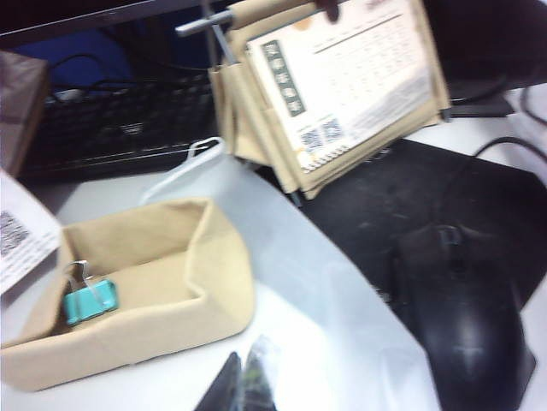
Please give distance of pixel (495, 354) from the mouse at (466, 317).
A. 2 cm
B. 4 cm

A

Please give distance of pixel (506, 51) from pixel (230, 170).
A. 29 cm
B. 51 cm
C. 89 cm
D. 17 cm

A

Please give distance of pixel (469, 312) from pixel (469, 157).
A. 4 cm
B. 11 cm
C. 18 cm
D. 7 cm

C

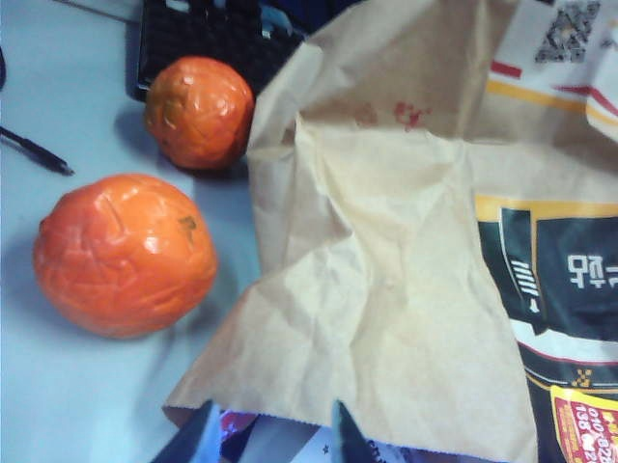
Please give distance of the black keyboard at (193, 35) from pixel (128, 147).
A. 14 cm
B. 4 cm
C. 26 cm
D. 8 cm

A

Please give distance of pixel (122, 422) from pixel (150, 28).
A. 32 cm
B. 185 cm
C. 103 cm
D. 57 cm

A

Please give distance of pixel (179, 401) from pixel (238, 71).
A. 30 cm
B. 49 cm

A

